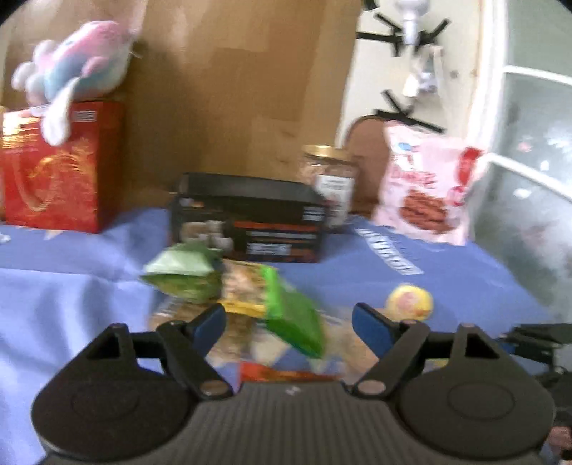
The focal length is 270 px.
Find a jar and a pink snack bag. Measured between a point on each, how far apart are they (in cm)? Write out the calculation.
Jar: pixel (326, 168), depth ≈ 43.5 cm
Pink snack bag: pixel (425, 184), depth ≈ 47.7 cm
Difference in the image plane ≈ 21.1 cm
Depth difference = 47.7 - 43.5 = 4.2 cm
Straight-line distance = √(difference in the image plane² + depth difference²) = √(21.1² + 4.2²) = 21.5 cm
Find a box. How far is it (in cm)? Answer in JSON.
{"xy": [257, 218], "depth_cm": 31.4}
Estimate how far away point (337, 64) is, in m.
0.424
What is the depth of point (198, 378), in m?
0.062
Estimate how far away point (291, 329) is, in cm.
18.8
